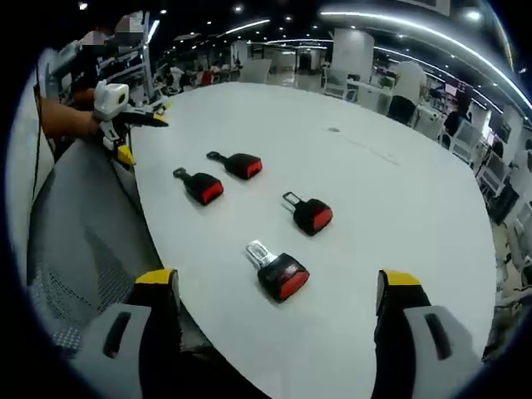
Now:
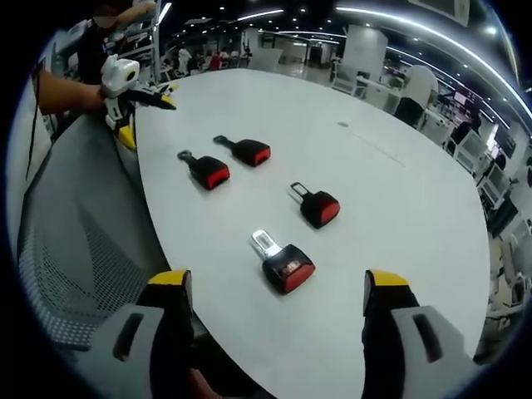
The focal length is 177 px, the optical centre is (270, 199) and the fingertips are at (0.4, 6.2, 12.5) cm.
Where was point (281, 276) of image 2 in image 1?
[276, 284]
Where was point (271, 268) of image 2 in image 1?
[266, 277]
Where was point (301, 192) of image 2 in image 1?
[293, 201]
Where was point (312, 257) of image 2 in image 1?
[305, 264]
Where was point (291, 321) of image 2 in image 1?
[290, 327]
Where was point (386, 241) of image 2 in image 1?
[383, 240]
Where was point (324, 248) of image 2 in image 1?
[319, 254]
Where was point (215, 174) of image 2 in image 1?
[209, 190]
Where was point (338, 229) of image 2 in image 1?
[333, 234]
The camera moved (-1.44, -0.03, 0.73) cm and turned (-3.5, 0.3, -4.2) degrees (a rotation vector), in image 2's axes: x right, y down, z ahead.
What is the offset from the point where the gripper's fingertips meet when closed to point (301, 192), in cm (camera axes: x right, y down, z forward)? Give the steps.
In image 1: (293, 201)
Lens distortion: small
Without the rotation = (293, 201) rotated by (3.5, -0.3, 4.2) degrees = (292, 192)
Shift in x = 292 - 301 = -9 px, too small to triangulate
Estimated depth ≈ 32.6 cm
Right of the camera = (x - centre x) · depth / focal length = (301 - 270) · 32.6 / 177 = 5.7 cm
Down from the camera = (y - centre y) · depth / focal length = (192 - 199) · 32.6 / 177 = -1.3 cm
Offset = (right, down, depth) - fingertips = (5.7, -1.3, 32.6) - (0.4, 6.2, 12.5) = (5.3, -7.5, 20.1) cm
Between the fingers? no
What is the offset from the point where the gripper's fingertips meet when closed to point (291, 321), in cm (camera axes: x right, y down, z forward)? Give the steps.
In image 1: (290, 327)
Lens distortion: too large to triangulate
Estimated depth ≈ 17.3 cm
Right of the camera ≈ 2.4 cm
Down from the camera ≈ 14.5 cm
Offset = (right, down, depth) - fingertips = (2.4, 14.5, 17.3) - (0.4, 6.2, 12.5) = (2.0, 8.3, 4.8) cm
Between the fingers? no
